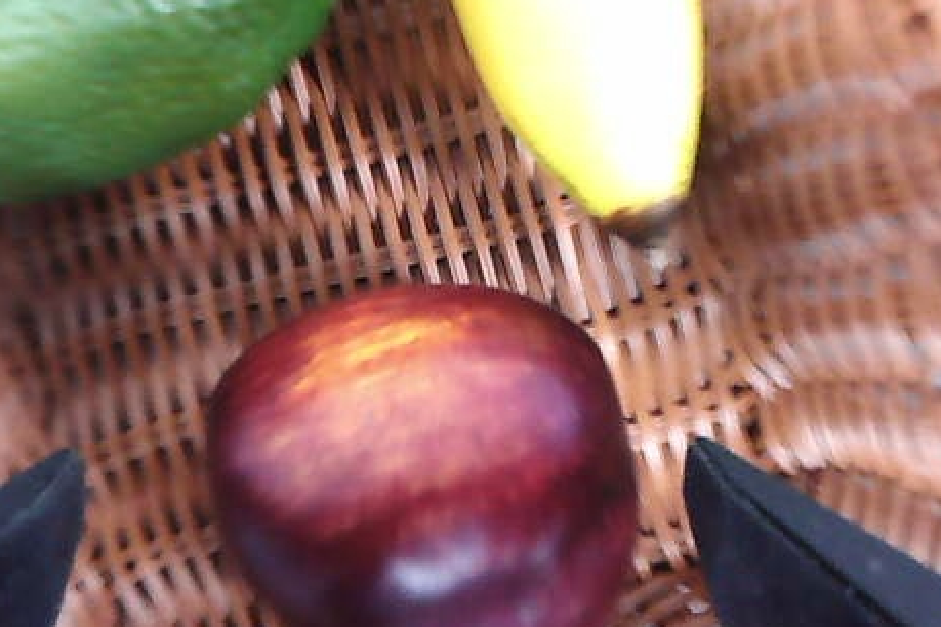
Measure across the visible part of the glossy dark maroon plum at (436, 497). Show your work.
True size ≈ 6.0 cm
Opposite edges: (239, 563), (626, 434)
Size in pixels = sqrt((626 - 239)^2 + (563 - 434)^2) = 408 px
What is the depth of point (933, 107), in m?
0.130
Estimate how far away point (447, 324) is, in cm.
13.6
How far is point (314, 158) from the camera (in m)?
0.184
